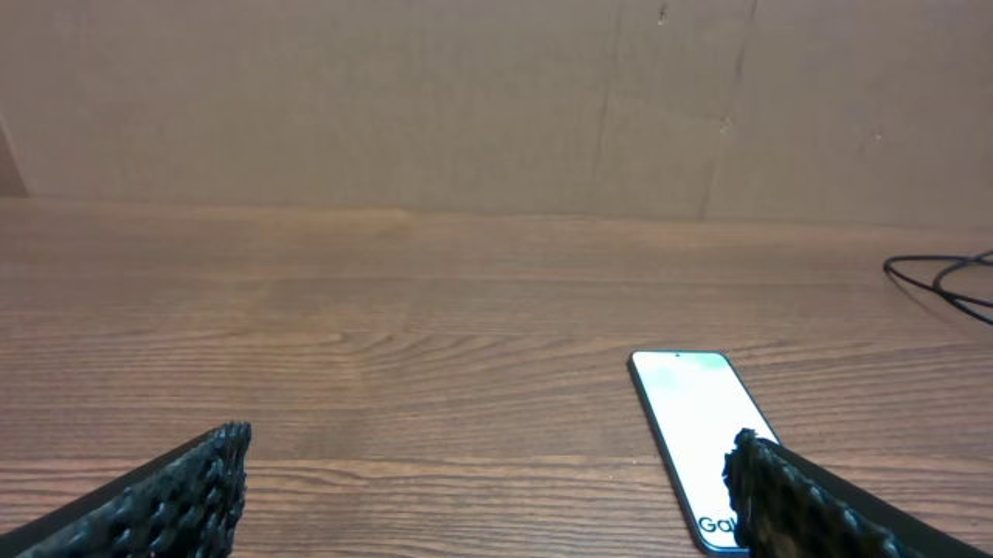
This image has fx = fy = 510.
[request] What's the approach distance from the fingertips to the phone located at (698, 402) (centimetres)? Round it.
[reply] 20 cm
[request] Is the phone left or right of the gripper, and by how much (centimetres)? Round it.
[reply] 14 cm right
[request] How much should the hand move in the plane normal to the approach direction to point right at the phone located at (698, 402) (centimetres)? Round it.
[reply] 14 cm right; 15 cm down
